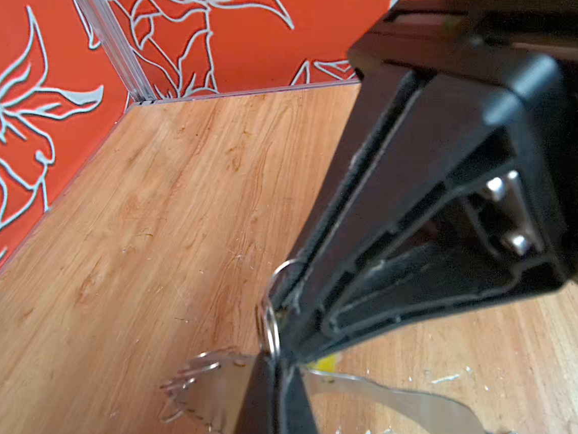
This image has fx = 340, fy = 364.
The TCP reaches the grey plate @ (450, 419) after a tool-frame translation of 4.9 in right, 6.4 in down and 3.0 in forward.
